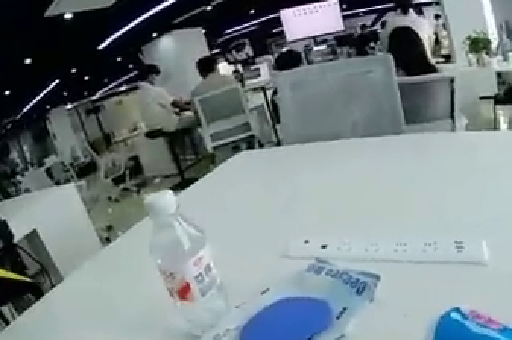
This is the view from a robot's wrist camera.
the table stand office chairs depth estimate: 1.10 m
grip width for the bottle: 0.06 m
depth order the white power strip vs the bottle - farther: the white power strip
